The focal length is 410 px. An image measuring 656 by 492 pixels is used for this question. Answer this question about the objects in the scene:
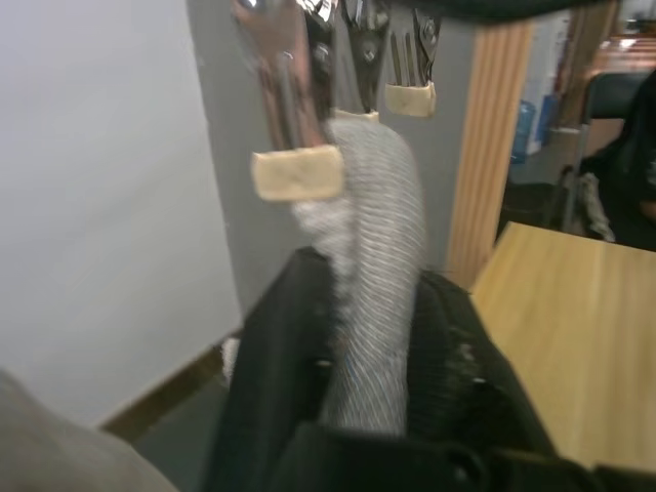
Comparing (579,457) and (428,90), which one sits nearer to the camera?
(428,90)

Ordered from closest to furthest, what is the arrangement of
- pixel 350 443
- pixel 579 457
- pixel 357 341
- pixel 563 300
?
pixel 350 443 → pixel 357 341 → pixel 579 457 → pixel 563 300

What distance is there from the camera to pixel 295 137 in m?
0.080

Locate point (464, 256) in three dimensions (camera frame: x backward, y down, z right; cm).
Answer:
(-44.1, 1.2, 15.0)

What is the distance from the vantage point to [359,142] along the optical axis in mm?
80

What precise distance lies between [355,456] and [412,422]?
0.021m

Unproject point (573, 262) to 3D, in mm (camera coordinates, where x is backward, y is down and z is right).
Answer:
(-385, 16, 238)

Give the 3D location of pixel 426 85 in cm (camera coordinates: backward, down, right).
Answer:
(-14.0, -5.6, 3.5)

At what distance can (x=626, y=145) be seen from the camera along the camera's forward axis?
2.724 ft

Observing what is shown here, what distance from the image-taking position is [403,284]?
0.073 meters

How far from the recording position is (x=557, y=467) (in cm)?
5.0

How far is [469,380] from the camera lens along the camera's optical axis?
63 millimetres

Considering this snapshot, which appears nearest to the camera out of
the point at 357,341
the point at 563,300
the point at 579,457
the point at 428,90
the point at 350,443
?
the point at 350,443

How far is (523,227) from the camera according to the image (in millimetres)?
461

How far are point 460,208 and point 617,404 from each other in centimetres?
22.1

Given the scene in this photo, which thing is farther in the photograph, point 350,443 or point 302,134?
point 302,134

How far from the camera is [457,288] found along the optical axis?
7.6 centimetres

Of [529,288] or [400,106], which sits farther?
[529,288]

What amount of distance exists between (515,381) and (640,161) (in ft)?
3.228

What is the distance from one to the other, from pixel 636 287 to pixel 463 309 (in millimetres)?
357

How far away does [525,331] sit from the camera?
328 mm

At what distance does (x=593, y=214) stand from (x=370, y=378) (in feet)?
3.402

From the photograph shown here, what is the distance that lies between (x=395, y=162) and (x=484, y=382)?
4.4cm
